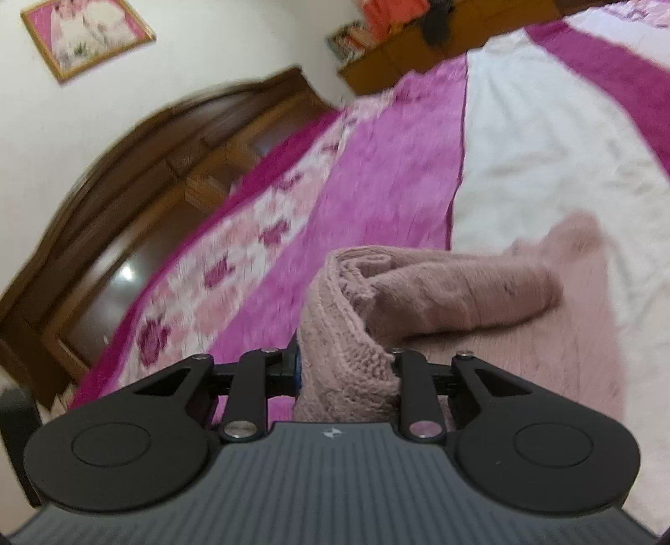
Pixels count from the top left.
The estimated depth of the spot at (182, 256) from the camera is 69.3 cm.
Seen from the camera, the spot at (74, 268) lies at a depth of 70.2 cm.
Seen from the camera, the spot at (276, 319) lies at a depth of 46.6 cm.
